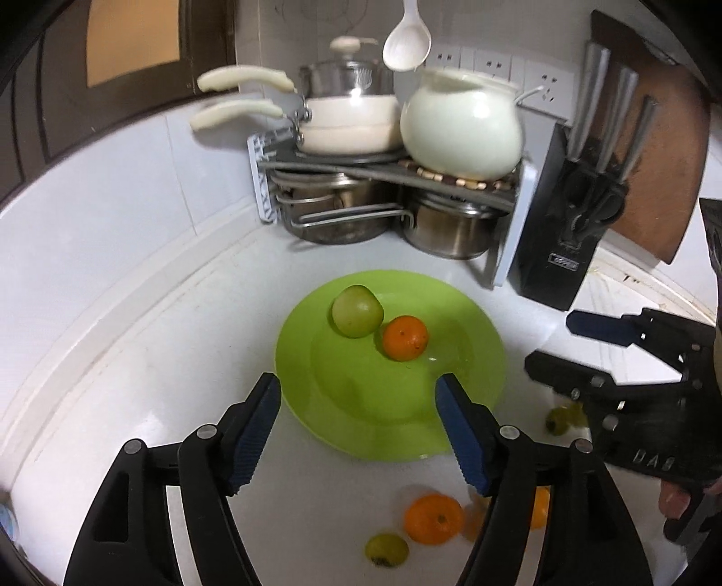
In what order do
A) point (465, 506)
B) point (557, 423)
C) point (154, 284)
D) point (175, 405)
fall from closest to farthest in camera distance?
point (465, 506) < point (557, 423) < point (175, 405) < point (154, 284)

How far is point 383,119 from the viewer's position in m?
0.31

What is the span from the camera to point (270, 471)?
0.616 feet

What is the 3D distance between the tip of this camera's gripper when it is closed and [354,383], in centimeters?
11.9

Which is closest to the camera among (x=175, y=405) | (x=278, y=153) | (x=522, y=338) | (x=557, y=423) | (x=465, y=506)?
(x=465, y=506)

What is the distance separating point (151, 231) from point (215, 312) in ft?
0.52

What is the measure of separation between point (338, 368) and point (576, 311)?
209 mm

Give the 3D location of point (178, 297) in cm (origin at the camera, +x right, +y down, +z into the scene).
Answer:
(-26.0, -1.3, 34.1)

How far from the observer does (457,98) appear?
0.689 feet

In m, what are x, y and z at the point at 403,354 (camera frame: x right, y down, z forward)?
(0.041, 0.044, 0.249)

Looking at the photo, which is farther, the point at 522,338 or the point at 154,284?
the point at 154,284

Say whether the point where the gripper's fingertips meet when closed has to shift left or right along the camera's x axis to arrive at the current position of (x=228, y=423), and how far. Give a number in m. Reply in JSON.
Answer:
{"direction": "left", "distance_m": 0.042}

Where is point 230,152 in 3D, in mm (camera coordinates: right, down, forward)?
(-204, -248, 362)

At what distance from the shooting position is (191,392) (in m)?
0.24

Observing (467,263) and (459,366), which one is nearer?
(459,366)

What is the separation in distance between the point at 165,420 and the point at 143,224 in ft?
0.85

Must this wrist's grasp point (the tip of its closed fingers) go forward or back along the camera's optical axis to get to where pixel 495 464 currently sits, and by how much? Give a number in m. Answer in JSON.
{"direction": "back", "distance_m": 0.066}

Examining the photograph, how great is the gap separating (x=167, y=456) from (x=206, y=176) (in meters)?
0.41

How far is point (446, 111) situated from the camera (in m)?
0.22

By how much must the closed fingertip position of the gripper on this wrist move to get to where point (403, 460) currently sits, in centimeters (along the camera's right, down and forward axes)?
(3.4, 7.9, 5.0)

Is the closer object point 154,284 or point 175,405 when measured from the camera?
point 175,405

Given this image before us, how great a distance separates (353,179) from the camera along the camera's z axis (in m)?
0.34

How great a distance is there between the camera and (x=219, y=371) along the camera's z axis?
0.26 meters

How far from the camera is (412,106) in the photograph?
0.812ft

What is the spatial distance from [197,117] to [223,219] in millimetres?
180

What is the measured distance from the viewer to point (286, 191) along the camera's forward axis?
0.37 m

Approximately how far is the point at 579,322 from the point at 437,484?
162mm
